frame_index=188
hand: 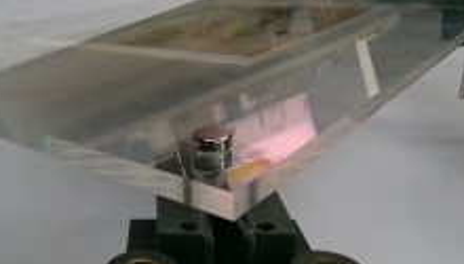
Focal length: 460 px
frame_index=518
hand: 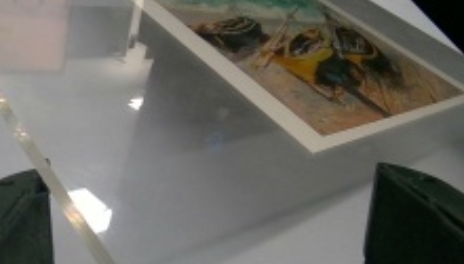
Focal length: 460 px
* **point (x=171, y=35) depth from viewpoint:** 17cm
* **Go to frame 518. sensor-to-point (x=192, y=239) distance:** 9cm
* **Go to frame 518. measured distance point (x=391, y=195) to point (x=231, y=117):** 6cm
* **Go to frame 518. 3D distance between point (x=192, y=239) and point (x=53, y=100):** 5cm
